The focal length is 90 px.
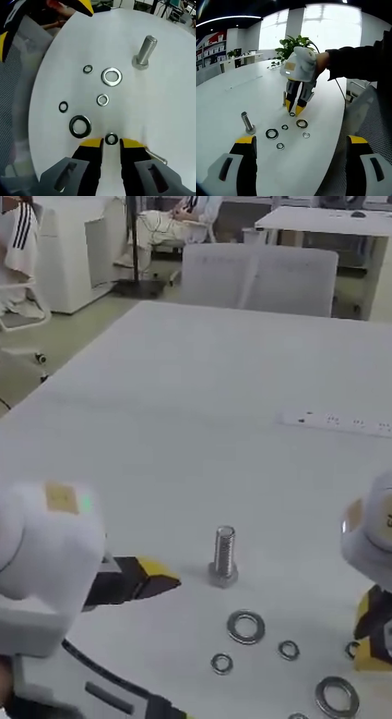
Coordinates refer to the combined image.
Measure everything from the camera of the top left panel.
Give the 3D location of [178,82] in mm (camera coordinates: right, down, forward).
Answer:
(172, -35, 133)

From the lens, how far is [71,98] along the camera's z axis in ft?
0.473

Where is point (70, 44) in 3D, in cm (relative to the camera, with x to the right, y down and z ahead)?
(-7.0, -13.0, 18.5)

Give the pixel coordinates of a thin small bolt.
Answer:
[155,156]

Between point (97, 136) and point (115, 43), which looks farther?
point (115, 43)

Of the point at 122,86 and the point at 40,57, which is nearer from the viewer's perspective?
the point at 122,86

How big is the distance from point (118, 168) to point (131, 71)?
168 millimetres

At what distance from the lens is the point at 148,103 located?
0.425 feet

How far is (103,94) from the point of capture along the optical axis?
0.140 m

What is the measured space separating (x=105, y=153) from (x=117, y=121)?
53 millimetres

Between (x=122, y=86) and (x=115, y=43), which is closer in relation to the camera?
(x=122, y=86)

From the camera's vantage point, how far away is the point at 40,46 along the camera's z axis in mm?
182

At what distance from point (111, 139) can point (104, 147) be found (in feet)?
0.054

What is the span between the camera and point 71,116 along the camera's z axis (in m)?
0.136

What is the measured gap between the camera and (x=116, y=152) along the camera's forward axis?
0.113 m

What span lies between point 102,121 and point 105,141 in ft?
0.100

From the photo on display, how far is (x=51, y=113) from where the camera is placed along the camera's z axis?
14.1 cm

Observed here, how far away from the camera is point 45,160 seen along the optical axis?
11.7cm
